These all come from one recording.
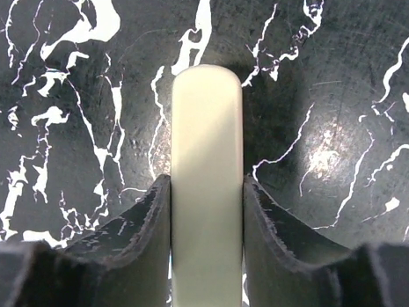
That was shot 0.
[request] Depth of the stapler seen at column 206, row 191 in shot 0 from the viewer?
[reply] 13.0 centimeters
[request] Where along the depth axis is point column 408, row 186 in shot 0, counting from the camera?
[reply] 15.9 centimeters
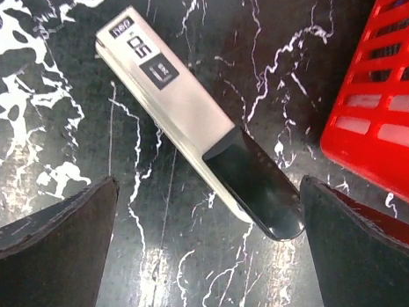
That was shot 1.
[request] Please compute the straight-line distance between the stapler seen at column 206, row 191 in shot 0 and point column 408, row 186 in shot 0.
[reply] 10.0 centimeters
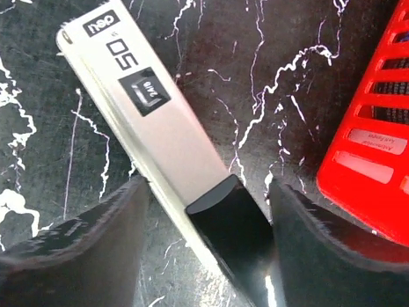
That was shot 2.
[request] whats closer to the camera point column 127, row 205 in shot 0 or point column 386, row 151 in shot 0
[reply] point column 386, row 151 in shot 0
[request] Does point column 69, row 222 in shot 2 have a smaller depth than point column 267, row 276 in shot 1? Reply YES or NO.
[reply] YES
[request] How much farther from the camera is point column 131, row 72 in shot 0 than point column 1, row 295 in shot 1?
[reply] 10.6 centimeters
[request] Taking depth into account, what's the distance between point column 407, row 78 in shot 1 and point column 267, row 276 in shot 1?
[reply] 15.7 centimeters
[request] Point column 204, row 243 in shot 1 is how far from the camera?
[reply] 23.1 centimeters
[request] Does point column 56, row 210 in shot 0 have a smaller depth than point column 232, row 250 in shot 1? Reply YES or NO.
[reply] YES
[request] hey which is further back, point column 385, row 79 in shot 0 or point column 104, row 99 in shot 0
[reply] point column 104, row 99 in shot 0
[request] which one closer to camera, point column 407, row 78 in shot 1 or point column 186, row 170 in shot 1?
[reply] point column 407, row 78 in shot 1
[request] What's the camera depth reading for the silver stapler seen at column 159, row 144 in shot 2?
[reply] 12.5 centimeters
